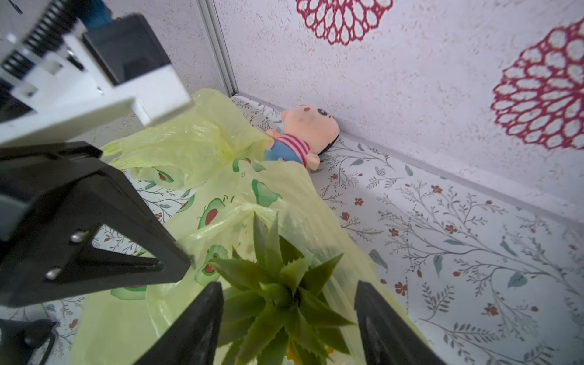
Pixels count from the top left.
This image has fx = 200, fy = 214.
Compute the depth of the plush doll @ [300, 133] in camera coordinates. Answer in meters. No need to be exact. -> ~0.40 meters.
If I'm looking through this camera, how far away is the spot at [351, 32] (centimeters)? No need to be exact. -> ~39 centimeters.
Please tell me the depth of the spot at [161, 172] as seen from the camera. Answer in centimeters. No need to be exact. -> ~41 centimeters.
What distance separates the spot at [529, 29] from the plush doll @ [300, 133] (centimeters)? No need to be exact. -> ~33 centimeters.
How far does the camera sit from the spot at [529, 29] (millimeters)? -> ~259 millimeters.
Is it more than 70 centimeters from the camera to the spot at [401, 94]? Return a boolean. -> False
